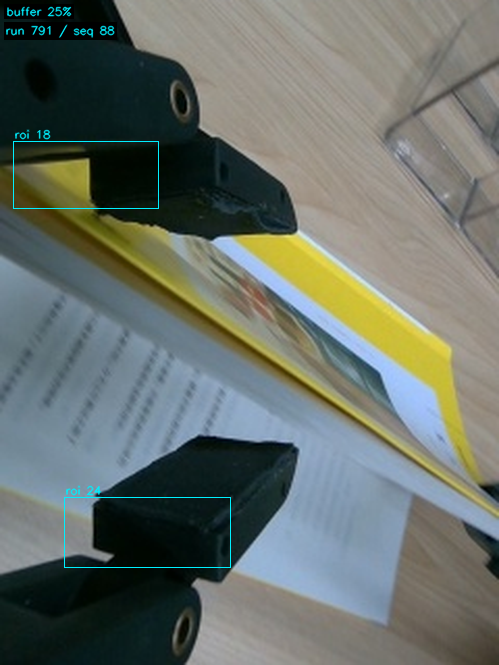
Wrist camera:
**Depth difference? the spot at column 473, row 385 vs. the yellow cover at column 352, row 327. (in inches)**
about 1.9 inches

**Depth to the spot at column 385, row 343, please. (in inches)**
about 9.9 inches

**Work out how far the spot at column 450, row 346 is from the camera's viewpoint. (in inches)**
about 11.1 inches

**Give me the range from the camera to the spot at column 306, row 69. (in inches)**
about 9.7 inches

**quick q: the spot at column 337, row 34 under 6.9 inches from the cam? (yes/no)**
no

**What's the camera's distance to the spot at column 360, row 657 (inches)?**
about 8.4 inches

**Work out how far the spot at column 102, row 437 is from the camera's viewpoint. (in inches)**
about 6.6 inches

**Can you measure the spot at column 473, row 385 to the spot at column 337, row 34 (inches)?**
about 9.3 inches

